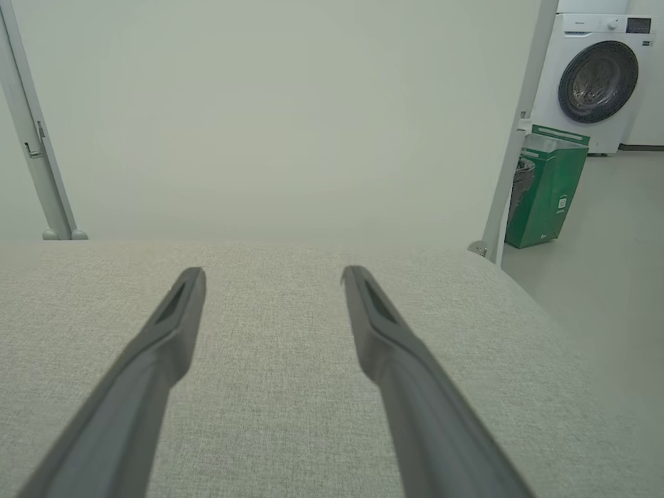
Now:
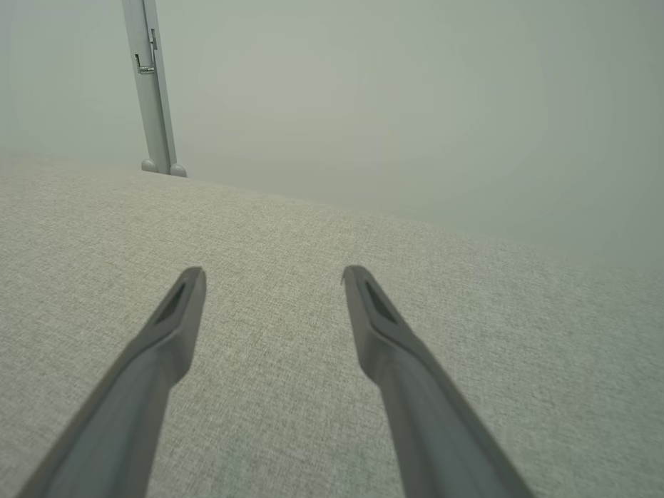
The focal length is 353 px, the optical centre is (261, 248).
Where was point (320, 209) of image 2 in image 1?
[193, 245]
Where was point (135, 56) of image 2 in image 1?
[25, 143]
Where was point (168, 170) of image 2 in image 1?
[70, 236]
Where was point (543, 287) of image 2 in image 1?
[321, 265]
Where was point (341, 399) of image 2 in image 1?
[202, 337]
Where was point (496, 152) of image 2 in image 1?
[318, 185]
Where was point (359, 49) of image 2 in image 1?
[210, 126]
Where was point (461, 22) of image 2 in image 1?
[273, 104]
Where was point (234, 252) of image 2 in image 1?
[135, 281]
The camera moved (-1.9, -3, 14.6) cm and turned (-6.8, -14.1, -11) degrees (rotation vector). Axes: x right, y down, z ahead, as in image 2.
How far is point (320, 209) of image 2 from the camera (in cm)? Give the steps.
Match in image 1: (193, 245)
Lens distortion: small
Corrected for the turn = (193, 245) rotated by (6.8, 14.1, 11) degrees = (286, 199)
Parallax in x = 286 - 320 = -34 px
Pixels from centre = 286 - 261 = 25 px
Depth = (focal length × move right - pixels from centre × move ahead) / parallax = (353 × (-1.9) - 25 × 14.6) / (-34) = (-670.7 - 365) / (-34) = -1035.7 / (-34) = 30.5 cm
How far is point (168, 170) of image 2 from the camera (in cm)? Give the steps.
Match in image 1: (70, 236)
Lens distortion: small
Corrected for the turn = (70, 236) rotated by (6.8, 14.1, 11) degrees = (177, 171)
Parallax in x = 177 - 168 = 9 px, too small to triangulate
Depth by eye ≈ 74.7 cm
